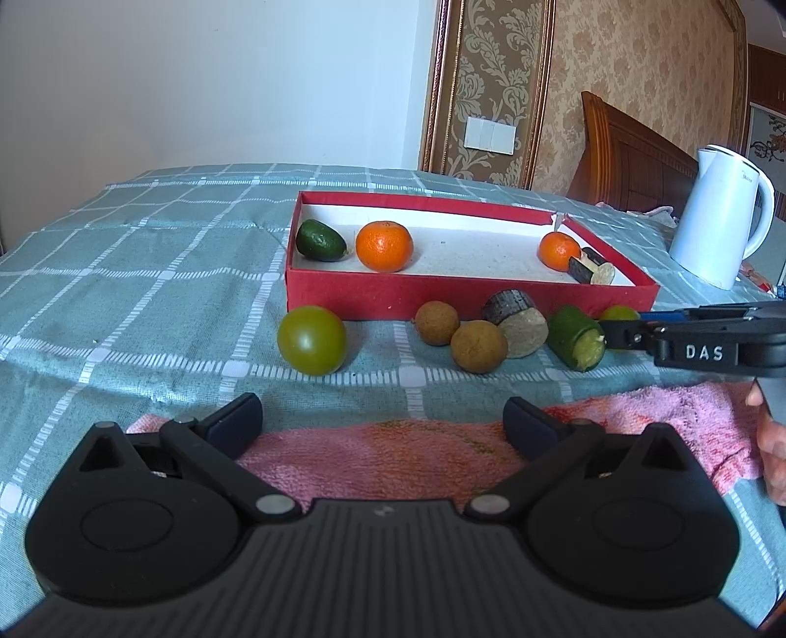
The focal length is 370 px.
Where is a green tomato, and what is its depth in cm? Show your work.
Pixel: (312, 339)
Endpoints: (276, 341), (347, 341)
Size in pixels = 347 - 276 = 71 px
True size ≈ 3.4 cm
Distance from the camera = focal length × true size / size in pixels = 370 × 3.4 / 71 = 17.7 cm
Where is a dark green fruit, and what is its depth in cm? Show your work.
Pixel: (321, 241)
Endpoints: (311, 260), (331, 227)
Size in pixels = √((331 - 311)² + (260 - 227)²) = 39 px
True size ≈ 3.0 cm
Distance from the camera = focal length × true size / size in pixels = 370 × 3.0 / 39 = 28.5 cm
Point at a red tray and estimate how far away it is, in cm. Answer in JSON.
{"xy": [442, 297], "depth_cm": 22.3}
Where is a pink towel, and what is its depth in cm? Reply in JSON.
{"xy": [393, 457], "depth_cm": 12.3}
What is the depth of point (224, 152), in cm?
79.1
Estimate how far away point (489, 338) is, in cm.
18.6
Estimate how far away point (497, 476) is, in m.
0.117
